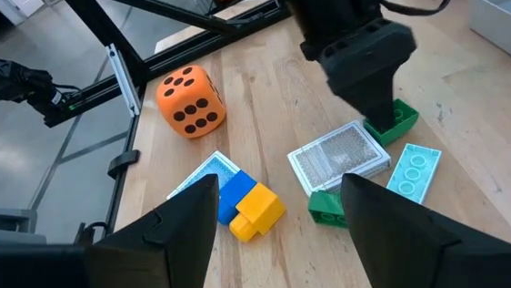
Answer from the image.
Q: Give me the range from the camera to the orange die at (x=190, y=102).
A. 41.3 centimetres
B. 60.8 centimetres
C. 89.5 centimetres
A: A. 41.3 centimetres
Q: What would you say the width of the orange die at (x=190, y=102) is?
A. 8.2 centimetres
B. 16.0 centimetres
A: A. 8.2 centimetres
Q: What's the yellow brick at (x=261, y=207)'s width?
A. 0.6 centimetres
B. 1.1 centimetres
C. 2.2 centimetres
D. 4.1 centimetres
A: D. 4.1 centimetres
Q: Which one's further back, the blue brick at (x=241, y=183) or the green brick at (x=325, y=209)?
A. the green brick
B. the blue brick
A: B. the blue brick
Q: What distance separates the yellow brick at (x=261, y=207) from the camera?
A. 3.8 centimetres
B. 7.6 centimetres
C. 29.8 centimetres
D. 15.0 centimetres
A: C. 29.8 centimetres
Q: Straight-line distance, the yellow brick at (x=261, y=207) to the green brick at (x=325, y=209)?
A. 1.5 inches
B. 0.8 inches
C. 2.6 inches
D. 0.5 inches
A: C. 2.6 inches
